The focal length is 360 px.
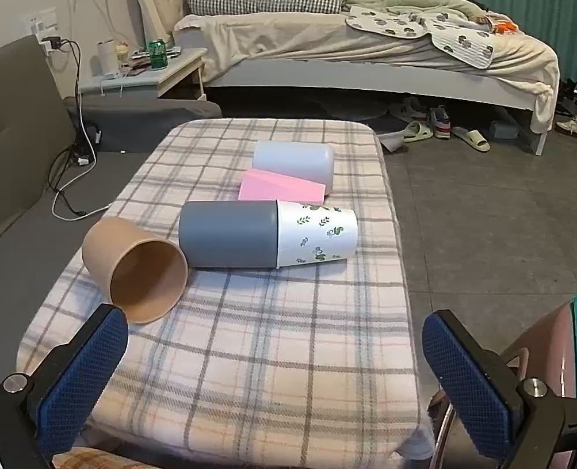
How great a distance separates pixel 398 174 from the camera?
1446mm

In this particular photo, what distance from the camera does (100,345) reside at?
8.8 centimetres

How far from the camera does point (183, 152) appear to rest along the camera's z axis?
592 mm

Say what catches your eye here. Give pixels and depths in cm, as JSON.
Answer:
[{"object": "tan paper cup", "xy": [134, 269], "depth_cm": 37.6}, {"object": "checked tablecloth", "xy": [277, 355], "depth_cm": 30.3}, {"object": "white leaf-print cup", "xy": [316, 233], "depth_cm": 34.8}, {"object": "grey cup", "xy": [228, 233], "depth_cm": 34.2}, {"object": "pink cup", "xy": [281, 187], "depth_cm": 39.8}, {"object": "pale lilac cup", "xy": [293, 160], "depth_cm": 44.1}]

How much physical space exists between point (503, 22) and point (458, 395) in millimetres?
2037

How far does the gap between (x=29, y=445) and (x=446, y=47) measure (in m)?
1.729

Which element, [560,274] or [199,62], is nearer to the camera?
[560,274]

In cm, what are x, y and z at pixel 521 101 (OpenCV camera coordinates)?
(117.6, -63.4, 140.3)

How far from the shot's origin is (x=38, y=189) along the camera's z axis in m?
0.850

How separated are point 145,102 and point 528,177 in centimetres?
168.0

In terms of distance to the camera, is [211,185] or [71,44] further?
[71,44]

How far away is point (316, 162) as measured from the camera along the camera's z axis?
0.440 metres

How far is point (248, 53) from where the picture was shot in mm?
1525

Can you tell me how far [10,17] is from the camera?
712 millimetres

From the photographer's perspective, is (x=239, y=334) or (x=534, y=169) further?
(x=534, y=169)

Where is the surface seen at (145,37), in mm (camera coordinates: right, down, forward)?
(-731, -1001, 1513)

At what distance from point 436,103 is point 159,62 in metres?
1.460

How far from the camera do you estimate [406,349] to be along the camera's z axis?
0.301m
